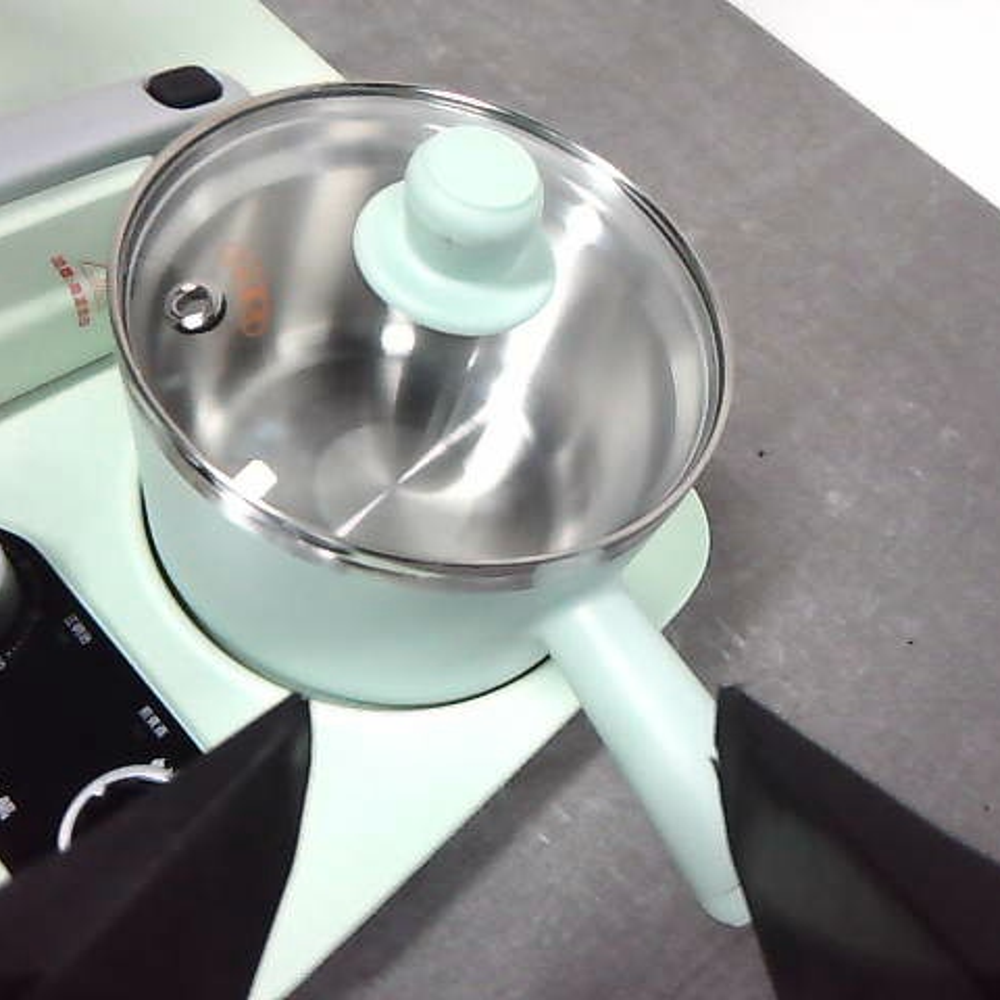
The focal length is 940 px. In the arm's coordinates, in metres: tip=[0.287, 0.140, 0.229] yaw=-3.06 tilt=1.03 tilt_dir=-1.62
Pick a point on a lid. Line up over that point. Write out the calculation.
Lid: pixel (453, 211)
Spot straight below the gripper: (360, 999)
Error right in the picture ≈ -0.013 m (as if seen from straight overhead; perspective puts the point's pixel right of the landing spot)
Error up in the picture ≈ 0.120 m
Picture right, in the arm's axes = (cos(yaw), sin(yaw)) = (cos(-3.06), sin(-3.06)) = (-0.997, -0.082)
Picture up, in the arm's axes = (-sin(yaw), cos(yaw)) = (0.082, -0.997)
Move = error right · picture right + error up · picture up = -0.013 · (-0.997, -0.082) + 0.120 · (0.082, -0.997) = (0.023, -0.119) m
Target = tip + move = (0.287, 0.140) + (0.023, -0.119) = (0.310, 0.021) m
Length of the move = √(0.023² + (-0.119)²) = 0.121 m
Already lined up (within 0.02 m)? 0.121 ≥ 0.02, so no
